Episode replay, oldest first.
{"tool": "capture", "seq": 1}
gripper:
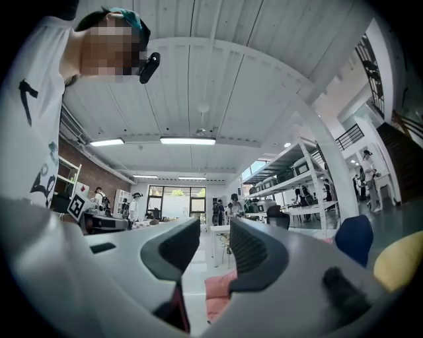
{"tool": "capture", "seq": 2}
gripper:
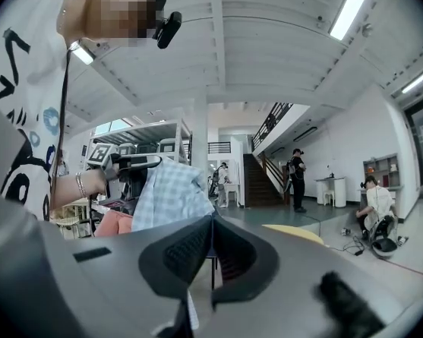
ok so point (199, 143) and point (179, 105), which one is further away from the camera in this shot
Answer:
point (179, 105)
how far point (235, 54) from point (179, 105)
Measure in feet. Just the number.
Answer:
4.7
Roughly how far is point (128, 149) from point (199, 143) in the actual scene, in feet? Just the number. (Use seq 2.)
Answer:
3.7
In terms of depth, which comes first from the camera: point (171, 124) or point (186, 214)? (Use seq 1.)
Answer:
point (171, 124)
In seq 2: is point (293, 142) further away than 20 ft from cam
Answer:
no
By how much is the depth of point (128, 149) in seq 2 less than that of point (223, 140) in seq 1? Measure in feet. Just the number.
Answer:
3.5
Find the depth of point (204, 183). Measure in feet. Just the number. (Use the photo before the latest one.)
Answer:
19.3
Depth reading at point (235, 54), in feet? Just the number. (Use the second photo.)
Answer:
4.1
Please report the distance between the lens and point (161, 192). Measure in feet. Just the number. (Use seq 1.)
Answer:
17.3
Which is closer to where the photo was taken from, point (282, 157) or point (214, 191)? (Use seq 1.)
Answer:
point (282, 157)
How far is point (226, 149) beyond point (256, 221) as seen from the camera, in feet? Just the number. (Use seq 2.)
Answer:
18.5
